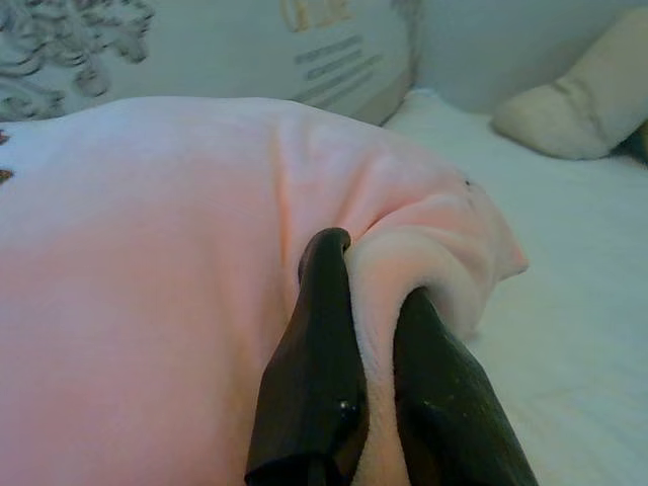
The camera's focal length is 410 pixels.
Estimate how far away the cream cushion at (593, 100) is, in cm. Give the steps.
Real span: about 17.6 cm
Edges: (570, 68), (623, 140)
Apparent span = sqrt((623 - 570)^2 + (140 - 68)^2) = 89 px
Distance from the camera = focal length * real span / apparent span = 410 * 17.6 / 89 = 81.1 cm
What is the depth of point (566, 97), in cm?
80.7
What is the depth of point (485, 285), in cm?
12.9
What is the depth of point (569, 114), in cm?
79.8
